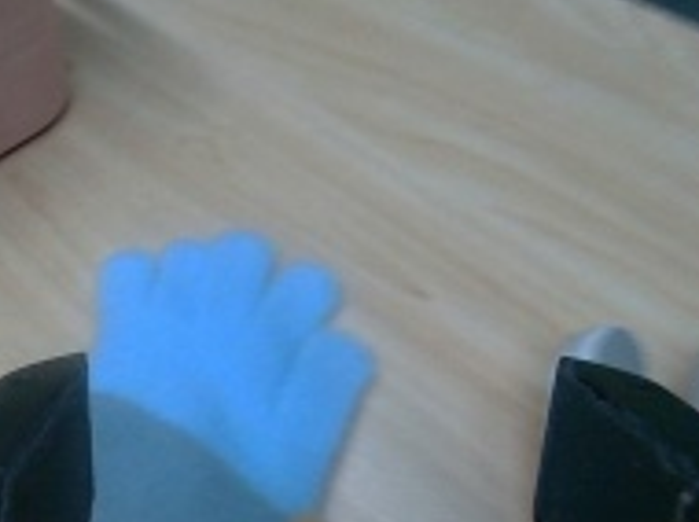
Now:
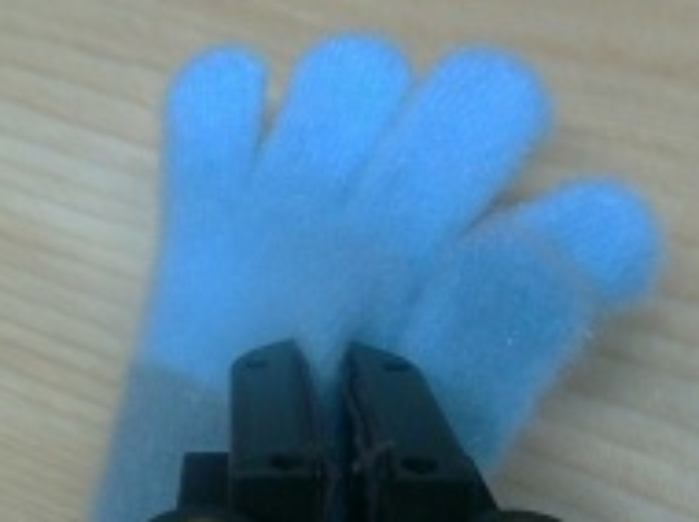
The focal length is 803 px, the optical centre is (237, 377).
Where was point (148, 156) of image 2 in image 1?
out of view
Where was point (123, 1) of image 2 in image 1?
out of view
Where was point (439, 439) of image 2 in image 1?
on the gripper
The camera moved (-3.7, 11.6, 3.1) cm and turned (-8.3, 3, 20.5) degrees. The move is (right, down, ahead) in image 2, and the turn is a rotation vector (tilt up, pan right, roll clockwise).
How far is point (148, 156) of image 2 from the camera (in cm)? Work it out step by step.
Match in image 1: out of view, so can't triangulate
Estimated depth ≈ 16.4 cm
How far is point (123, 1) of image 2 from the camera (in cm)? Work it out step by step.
Match in image 1: out of view, so can't triangulate
Estimated depth ≈ 18.3 cm
